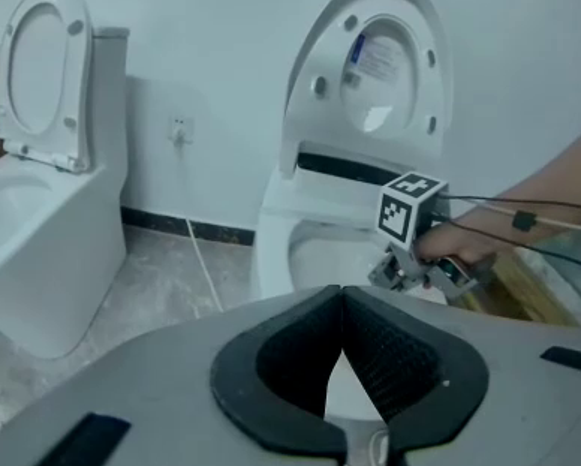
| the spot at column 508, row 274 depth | 30.0 inches. |
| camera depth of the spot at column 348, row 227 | 21.6 inches. |
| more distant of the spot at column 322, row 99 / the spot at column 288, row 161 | The spot at column 288, row 161. |
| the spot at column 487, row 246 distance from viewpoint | 7.7 inches. |
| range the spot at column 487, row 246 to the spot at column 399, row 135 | 14.0 inches. |
